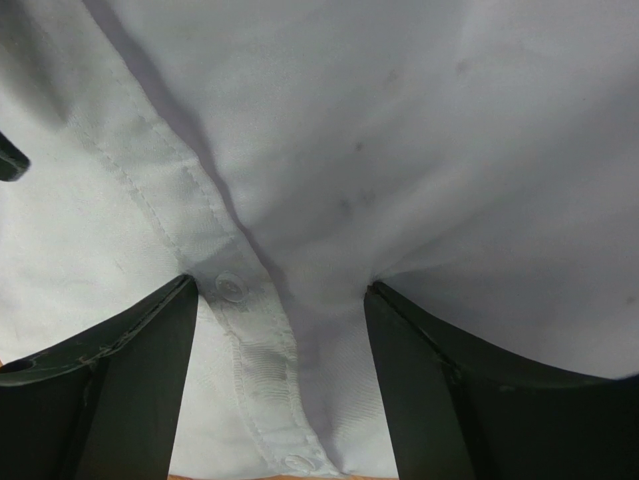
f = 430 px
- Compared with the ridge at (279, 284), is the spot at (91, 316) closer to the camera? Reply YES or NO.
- NO
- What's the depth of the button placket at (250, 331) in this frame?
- I'd say 150 mm.
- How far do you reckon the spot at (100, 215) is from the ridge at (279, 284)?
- 64 mm
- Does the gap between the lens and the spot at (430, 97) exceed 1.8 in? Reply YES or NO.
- YES
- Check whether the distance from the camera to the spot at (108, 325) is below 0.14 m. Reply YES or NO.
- YES
